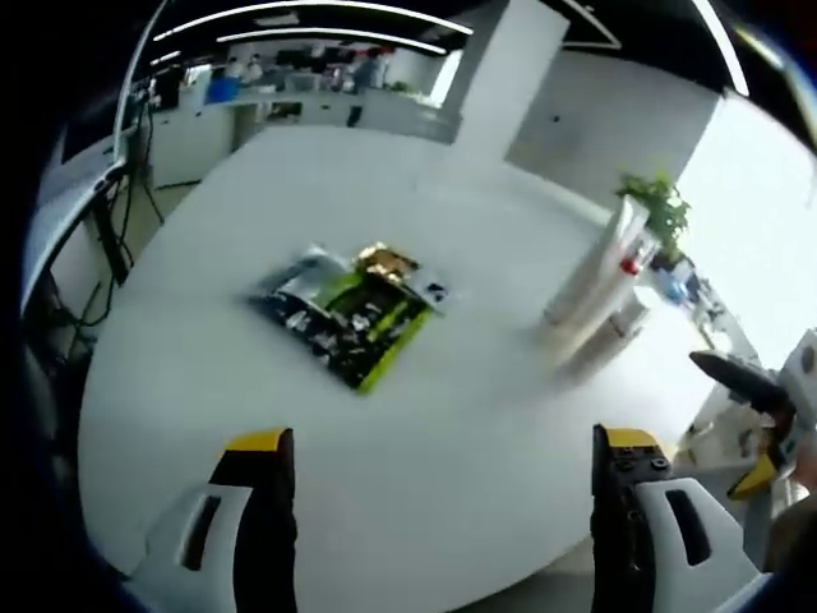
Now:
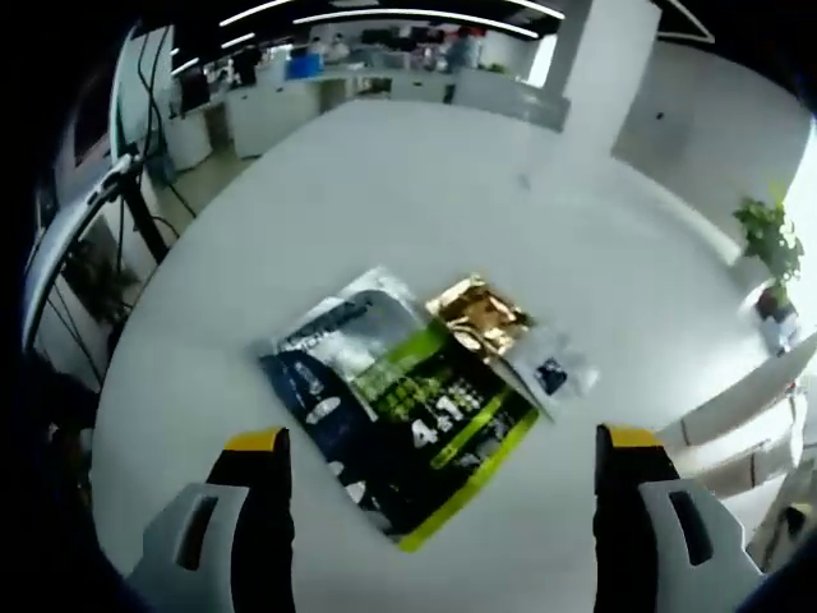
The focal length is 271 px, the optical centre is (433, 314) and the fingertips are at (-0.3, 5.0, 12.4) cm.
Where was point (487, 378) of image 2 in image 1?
[395, 292]
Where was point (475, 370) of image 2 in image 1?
[387, 289]
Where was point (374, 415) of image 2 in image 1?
[328, 314]
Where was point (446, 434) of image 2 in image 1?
[374, 321]
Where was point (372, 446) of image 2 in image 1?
[329, 331]
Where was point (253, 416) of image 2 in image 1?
[242, 334]
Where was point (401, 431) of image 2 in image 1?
[346, 321]
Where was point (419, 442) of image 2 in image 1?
[358, 326]
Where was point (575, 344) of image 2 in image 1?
[452, 276]
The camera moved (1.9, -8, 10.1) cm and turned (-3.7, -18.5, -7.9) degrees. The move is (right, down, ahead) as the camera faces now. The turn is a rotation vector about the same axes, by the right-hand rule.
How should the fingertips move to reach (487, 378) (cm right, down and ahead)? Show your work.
Same point in image 1: (395, 292)
Lens distortion: small
Corrected for the turn = (395, 292) rotated by (3.7, 18.5, 7.9) degrees = (488, 275)
Disparity in y = 275 - 378 = -103 px
Pixels from centre = 275 - 314 = -39 px
Depth = (focal length * move down - pixels from centre * move ahead) / disparity = (271 * (-8) - (-39) * 10.1) / (-103) = (-2168 - (-393.9)) / (-103) = -1774.1 / (-103) = 17.2 cm
Right of the camera ≈ 3.5 cm
Down from the camera ≈ 4.3 cm
Offset = (right, down, depth) - fingertips = (3.5, 4.3, 17.2) - (-0.3, 5.0, 12.4) = (3.8, -0.7, 4.8) cm
Between the fingers? no
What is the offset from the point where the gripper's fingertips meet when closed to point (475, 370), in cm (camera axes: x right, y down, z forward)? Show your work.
Same point in image 1: (387, 289)
Lens distortion: small
Corrected for the turn = (387, 289) rotated by (3.7, 18.5, 7.9) degrees = (480, 271)
Disparity in y = 271 - 370 = -99 px
Pixels from centre = 271 - 314 = -43 px
Depth = (focal length * move down - pixels from centre * move ahead) / disparity = (271 * (-8) - (-43) * 10.1) / (-99) = (-2168 - (-434.3)) / (-99) = -1733.7 / (-99) = 17.5 cm
Right of the camera ≈ 2.8 cm
Down from the camera ≈ 3.8 cm
Offset = (right, down, depth) - fingertips = (2.8, 3.8, 17.5) - (-0.3, 5.0, 12.4) = (3.1, -1.2, 5.1) cm
Between the fingers? no
